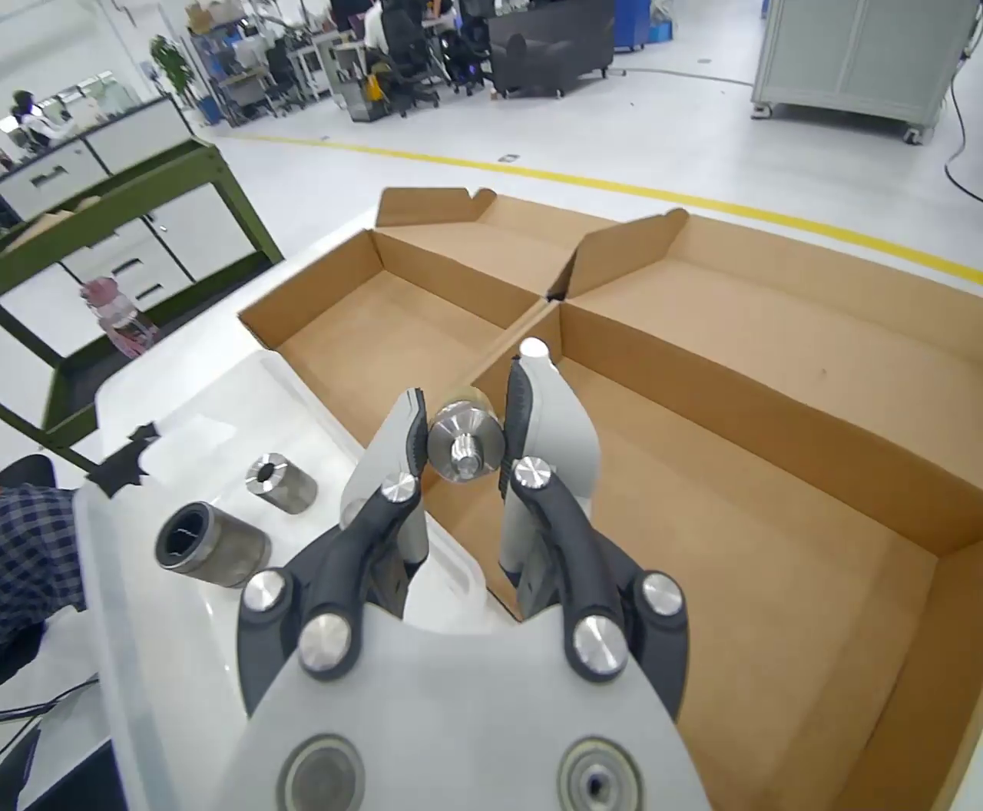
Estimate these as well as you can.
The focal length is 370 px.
[request] Applying a synthetic depth-of-field filter focused right near the lens, which would lose less detail, the silver metal cylinder at pixel (274, 477) or the bottle at pixel (127, 328)?
1. the bottle 2. the silver metal cylinder
[reply] 2. the silver metal cylinder
[request] If the camera fired its flash, would the bottle at pixel (127, 328) catch more of that light than the silver metal cylinder at pixel (274, 477)?
1. yes 2. no
[reply] 2. no
